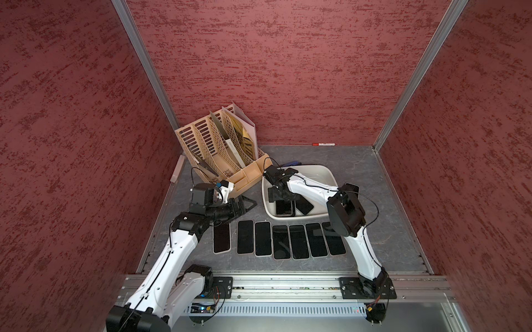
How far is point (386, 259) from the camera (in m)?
0.83
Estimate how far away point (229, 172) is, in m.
1.11
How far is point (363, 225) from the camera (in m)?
0.60
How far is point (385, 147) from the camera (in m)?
1.19
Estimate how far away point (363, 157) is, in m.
1.19
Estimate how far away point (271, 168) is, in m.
0.81
